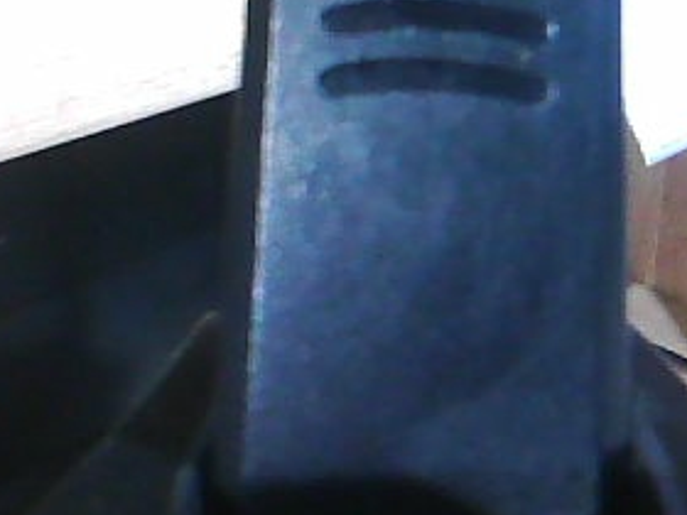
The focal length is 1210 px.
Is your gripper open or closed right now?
I can't tell from this view whether it's open or closed.
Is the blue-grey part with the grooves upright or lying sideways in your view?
Upright in the view.
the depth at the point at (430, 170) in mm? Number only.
92
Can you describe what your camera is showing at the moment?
A dark blue-grey, flat-faced part with two dark horizontal grooves near its top fills the middle of my view. Black shapes are on either side of it, with bright white areas in the upper corners and some brown at the right edge. The picture is blurry, so I can't make out much else.
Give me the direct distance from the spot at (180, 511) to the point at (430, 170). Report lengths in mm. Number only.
30
